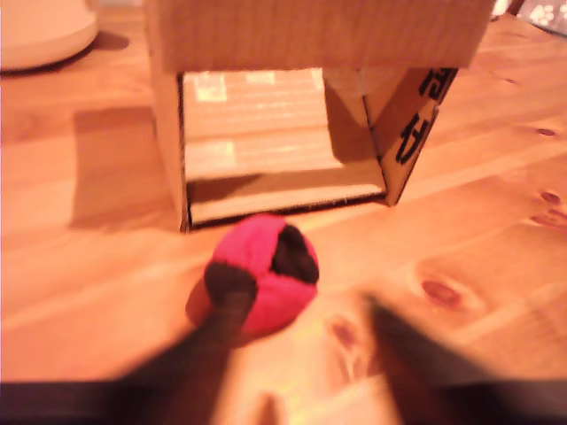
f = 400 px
the footbag near [261, 274] depth estimate ... 178 millimeters.
camera depth of the spot at pixel [70, 122] ... 305 millimeters.
the dice tower near [310, 36] depth (from camera) ... 177 millimeters.
deeper of the spot at pixel [432, 42] and the spot at pixel [400, 128] ... The spot at pixel [400, 128].
the spot at pixel [120, 291] depth estimate ... 214 millimeters.
camera range gap the spot at pixel [59, 81] over the spot at pixel [481, 346] ... 123 millimeters.
